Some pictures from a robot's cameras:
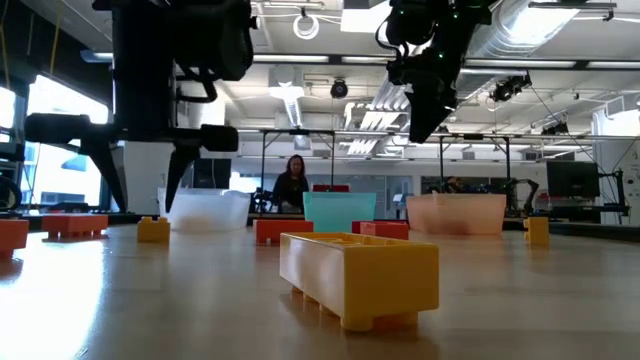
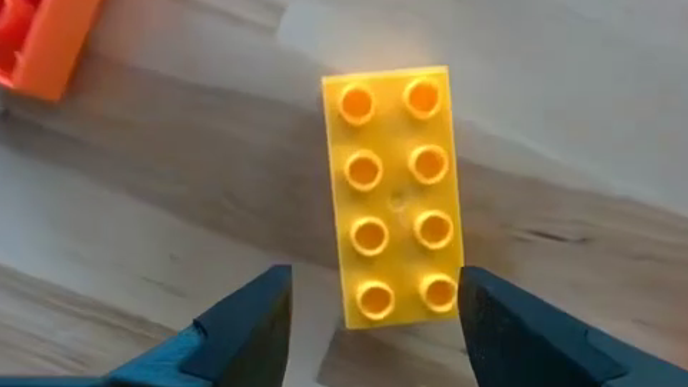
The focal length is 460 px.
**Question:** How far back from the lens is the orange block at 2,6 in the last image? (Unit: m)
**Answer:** About 0.113 metres

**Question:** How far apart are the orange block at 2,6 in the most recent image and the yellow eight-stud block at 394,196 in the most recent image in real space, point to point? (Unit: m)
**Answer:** About 0.107 metres

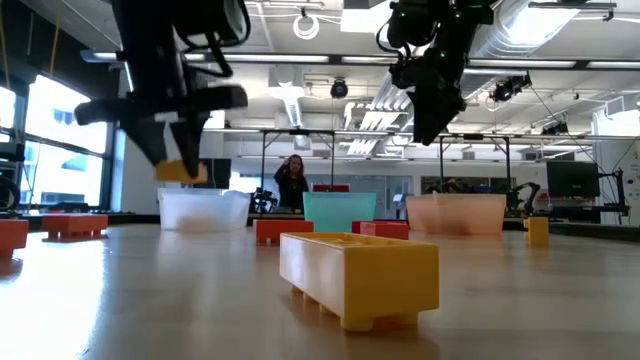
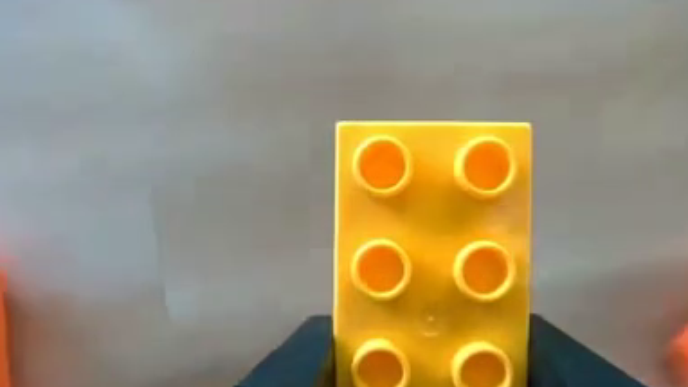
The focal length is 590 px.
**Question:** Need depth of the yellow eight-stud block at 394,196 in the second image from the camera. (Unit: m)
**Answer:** About 0.115 metres

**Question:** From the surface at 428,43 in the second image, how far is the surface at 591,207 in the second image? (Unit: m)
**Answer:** About 0.070 metres

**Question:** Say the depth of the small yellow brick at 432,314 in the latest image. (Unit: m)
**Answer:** About 0.088 metres

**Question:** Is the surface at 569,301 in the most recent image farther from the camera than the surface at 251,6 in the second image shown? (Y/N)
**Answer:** Y

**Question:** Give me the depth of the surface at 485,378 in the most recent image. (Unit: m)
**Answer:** About 0.086 metres

